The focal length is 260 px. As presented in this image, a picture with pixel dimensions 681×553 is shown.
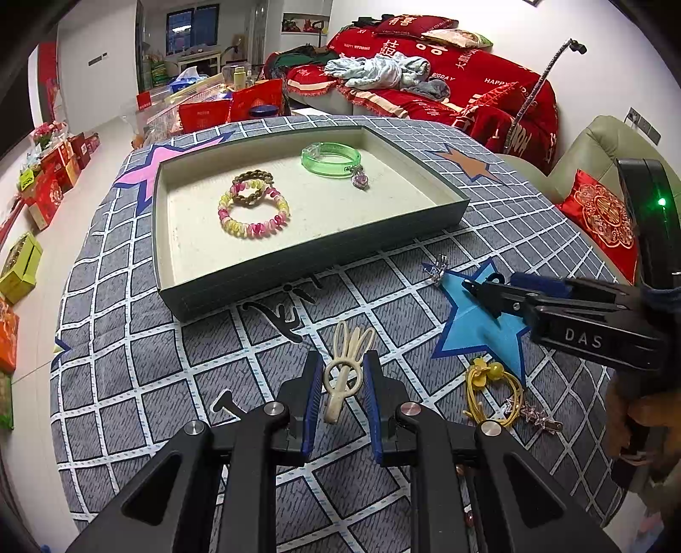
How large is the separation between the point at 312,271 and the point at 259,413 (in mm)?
134

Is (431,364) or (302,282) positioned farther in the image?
(302,282)

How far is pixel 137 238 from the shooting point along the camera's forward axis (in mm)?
198

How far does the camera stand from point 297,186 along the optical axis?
262mm

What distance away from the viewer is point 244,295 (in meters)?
0.173

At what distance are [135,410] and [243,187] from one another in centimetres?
21.6

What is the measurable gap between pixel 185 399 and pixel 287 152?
0.306 metres

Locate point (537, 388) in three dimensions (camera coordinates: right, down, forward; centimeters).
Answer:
(15.8, 7.9, 16.1)

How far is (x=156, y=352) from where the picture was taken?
0.140 meters

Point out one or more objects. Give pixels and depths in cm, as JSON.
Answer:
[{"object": "cream hair clip", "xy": [342, 374], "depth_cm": 12.2}, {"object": "tray", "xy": [315, 272], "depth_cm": 20.0}]

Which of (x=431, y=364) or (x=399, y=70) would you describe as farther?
(x=399, y=70)

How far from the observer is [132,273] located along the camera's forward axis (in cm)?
17.4

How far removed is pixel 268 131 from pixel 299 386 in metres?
0.441

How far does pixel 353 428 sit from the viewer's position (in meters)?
0.136

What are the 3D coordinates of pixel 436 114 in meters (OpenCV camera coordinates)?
(0.445, -0.848, 0.991)

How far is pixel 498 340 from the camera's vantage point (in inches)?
7.27

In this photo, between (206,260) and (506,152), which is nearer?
(206,260)

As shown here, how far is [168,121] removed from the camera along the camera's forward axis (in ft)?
1.728
